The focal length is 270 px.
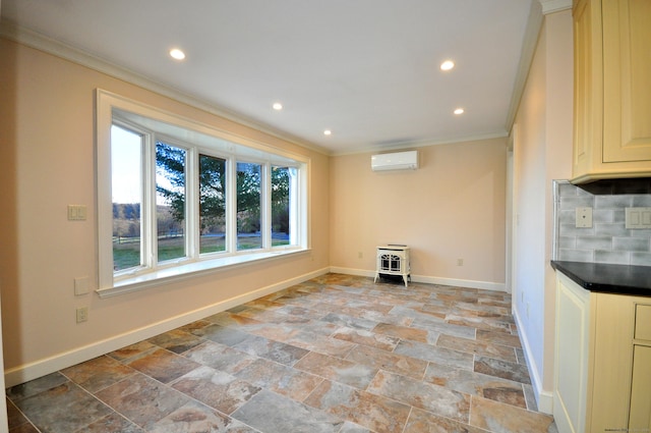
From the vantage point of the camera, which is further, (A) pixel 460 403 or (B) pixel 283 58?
(B) pixel 283 58

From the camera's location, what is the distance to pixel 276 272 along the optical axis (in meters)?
4.30

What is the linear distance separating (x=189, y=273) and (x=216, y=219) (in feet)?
3.63

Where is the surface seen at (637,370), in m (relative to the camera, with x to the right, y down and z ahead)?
(1.22, 0.60, 1.07)

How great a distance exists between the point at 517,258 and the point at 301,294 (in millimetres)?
2799

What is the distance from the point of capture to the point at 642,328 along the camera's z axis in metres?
1.06

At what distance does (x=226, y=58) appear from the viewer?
228cm

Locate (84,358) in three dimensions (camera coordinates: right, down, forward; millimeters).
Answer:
(-1935, 1137, 2209)

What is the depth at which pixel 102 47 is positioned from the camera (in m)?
2.13

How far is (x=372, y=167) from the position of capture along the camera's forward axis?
16.4 ft

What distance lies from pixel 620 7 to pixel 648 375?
1610 mm

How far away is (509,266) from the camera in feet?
13.3

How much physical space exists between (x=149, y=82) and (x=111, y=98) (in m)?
0.40

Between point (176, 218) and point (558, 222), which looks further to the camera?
point (176, 218)

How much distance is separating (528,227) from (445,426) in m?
1.66

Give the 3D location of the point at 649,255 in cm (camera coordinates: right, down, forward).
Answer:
(174, 21, 148)

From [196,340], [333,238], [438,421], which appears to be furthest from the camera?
[333,238]

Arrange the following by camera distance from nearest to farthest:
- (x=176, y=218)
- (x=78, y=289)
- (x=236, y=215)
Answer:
(x=78, y=289)
(x=176, y=218)
(x=236, y=215)

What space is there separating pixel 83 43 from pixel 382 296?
411 cm

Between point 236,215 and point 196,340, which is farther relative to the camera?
point 236,215

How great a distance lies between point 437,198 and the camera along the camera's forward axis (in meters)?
4.68

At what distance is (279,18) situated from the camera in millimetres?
1814

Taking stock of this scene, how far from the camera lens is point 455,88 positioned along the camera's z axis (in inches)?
109
